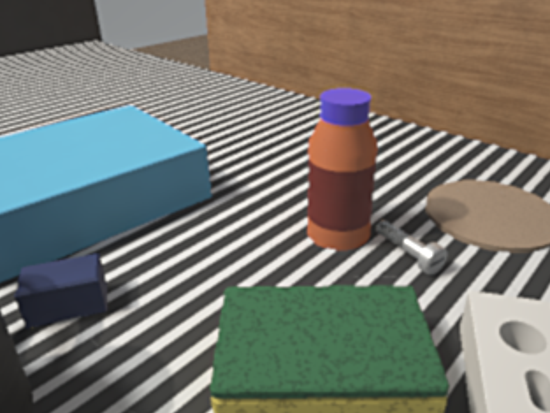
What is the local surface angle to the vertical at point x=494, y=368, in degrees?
90 degrees
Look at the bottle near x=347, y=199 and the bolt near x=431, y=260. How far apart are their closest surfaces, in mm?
4mm
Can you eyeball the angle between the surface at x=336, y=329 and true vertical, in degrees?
90 degrees
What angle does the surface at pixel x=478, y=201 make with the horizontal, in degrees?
0 degrees
